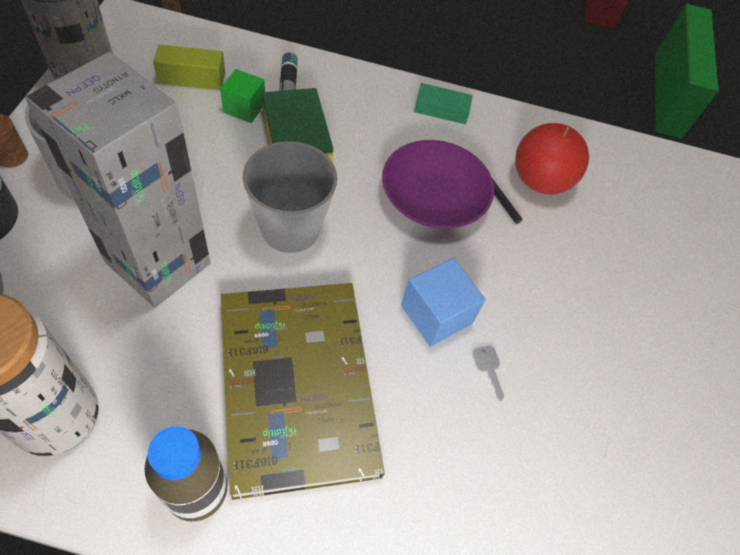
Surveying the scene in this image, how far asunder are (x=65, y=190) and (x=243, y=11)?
183.1 centimetres

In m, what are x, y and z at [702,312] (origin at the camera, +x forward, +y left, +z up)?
(0.602, -0.327, -0.034)

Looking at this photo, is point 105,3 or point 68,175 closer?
point 68,175

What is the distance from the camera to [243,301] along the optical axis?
0.533 m

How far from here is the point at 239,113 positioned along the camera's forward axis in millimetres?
661

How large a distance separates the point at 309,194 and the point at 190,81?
211 mm

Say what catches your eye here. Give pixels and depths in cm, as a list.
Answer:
- sponge (297, 119): 63.8 cm

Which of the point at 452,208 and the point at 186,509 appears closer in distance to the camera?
the point at 186,509

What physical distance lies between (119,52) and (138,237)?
35.1cm

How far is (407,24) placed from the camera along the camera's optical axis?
2246 mm

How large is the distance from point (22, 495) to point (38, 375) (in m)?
0.134

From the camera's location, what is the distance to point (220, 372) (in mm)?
516

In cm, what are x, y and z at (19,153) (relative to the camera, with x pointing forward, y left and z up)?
(59.4, 34.0, 12.1)

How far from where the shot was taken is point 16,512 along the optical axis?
0.444m

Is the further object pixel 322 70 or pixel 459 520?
pixel 322 70

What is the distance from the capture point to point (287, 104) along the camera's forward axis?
2.125ft

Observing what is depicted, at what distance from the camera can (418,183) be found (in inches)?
25.31

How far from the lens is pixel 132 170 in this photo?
16.04 inches
